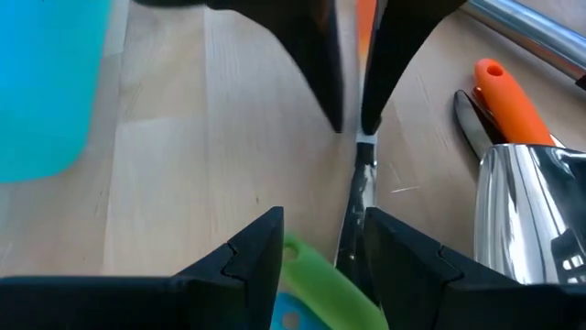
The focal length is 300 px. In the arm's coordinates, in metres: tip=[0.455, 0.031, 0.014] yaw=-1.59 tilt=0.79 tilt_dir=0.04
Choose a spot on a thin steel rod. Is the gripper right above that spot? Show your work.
Thin steel rod: at (356, 196)
Where the gripper would land: (322, 232)
Gap right in the image ~ 0.015 m
Gap up in the image ~ 0.014 m
Image right, in the arm's axes = (cos(yaw), sin(yaw)) = (cos(-1.59), sin(-1.59)) = (-0.019, -1.000)
Image up, in the arm's axes = (-sin(yaw), cos(yaw)) = (1.000, -0.019)
Move = gap right * image right + gap up * image up = 0.015 * (-0.019, -1.000) + 0.014 * (1.000, -0.019) = (0.014, -0.015) m
New position = tip + move = (0.455, 0.031) + (0.014, -0.015) = (0.469, 0.016) m
Length of the move = sqrt(0.014**2 + (-0.015)**2) = 0.021 m
Lined up (within 0.02 m)? 0.021 >= 0.02, so no
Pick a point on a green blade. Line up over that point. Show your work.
Green blade: at (320, 279)
Where the gripper would land: (322, 232)
Gap right in the image ~ -0.002 m
Gap up in the image ~ -0.020 m
Image right, in the arm's axes = (cos(yaw), sin(yaw)) = (cos(-1.59), sin(-1.59)) = (-0.019, -1.000)
Image up, in the arm's axes = (-sin(yaw), cos(yaw)) = (1.000, -0.019)
Move = gap right * image right + gap up * image up = -0.002 * (-0.019, -1.000) + (-0.020) * (1.000, -0.019) = (-0.020, 0.002) m
New position = tip + move = (0.455, 0.031) + (-0.020, 0.002) = (0.435, 0.033) m
Length of the move = sqrt((-0.020)**2 + 0.002**2) = 0.02010 m
Lined up to begin with (within 0.02 m)? 0.02010 >= 0.02, so no
